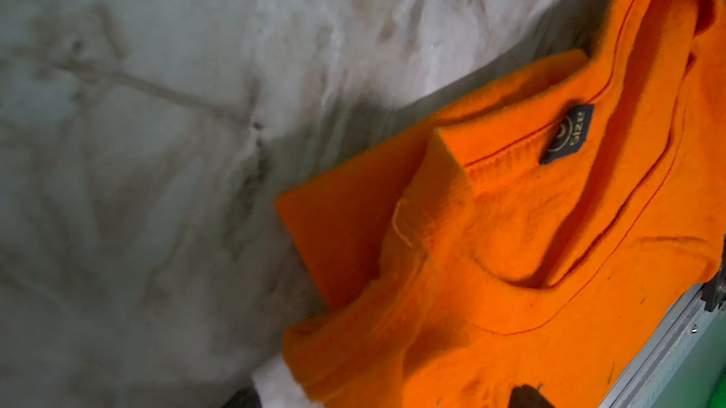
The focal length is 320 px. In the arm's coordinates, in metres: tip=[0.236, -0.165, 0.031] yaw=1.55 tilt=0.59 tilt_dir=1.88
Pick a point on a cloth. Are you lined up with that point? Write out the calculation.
Cloth: pixel (529, 219)
Going straight down, the gripper lands at: (356, 362)
Error right in the image ≈ 0.065 m
Error up in the image ≈ 0.040 m
Image right, in the arm's axes = (cos(yaw), sin(yaw)) = (cos(1.55), sin(1.55)) = (0.021, 1.000)
Image up, in the arm's axes = (-sin(yaw), cos(yaw)) = (-1.000, 0.021)
Move = error right · image right + error up · image up = 0.065 · (0.021, 1.000) + 0.040 · (-1.000, 0.021) = (-0.039, 0.066) m
New position = tip + move = (0.236, -0.165) + (-0.039, 0.066) = (0.197, -0.099) m
Length of the move = √((-0.039)² + 0.066²) = 0.077 m
Lined up (within 0.02 m)? 0.077 ≥ 0.02, so no
